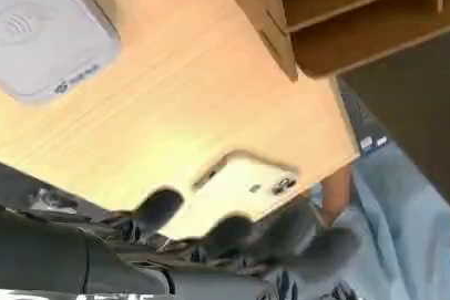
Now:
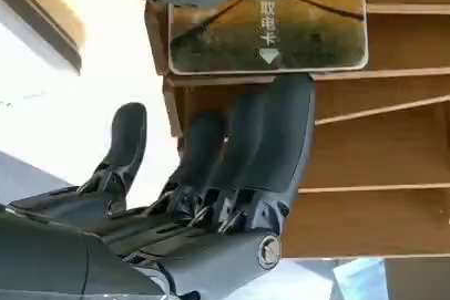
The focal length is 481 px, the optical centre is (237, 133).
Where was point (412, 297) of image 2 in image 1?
[413, 135]
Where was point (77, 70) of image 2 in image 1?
[115, 35]
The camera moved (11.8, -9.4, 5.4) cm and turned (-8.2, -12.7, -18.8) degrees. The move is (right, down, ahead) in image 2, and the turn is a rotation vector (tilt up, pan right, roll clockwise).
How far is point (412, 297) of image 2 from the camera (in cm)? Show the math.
In image 1: (413, 135)
Lens distortion: small
With the camera's turn undone = (413, 135) rotated by (8.2, 12.7, 18.8) degrees = (545, 145)
Disparity in y = 145 - 297 = -152 px
Pixels from centre = 145 - 133 = 12 px
Depth = (focal length * move down - pixels from centre * move ahead) / disparity = (481 * (-9.4) - 12 * 5.4) / (-152) = (-4521.4 - 64.8) / (-152) = -4586.2 / (-152) = 30.2 cm
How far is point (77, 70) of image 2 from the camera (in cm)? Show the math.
In image 1: (115, 35)
Lens distortion: small
With the camera's turn undone = (115, 35) rotated by (8.2, 12.7, 18.8) degrees = (269, -53)
Disparity in x = 269 - 77 = 192 px
Pixels from centre = 269 - 237 = 32 px
Depth = (focal length * move right - pixels from centre * move ahead) / disparity = (481 * 11.8 - 32 * 5.4) / 192 = (5675.8 - 172.8) / 192 = 5503 / 192 = 28.7 cm
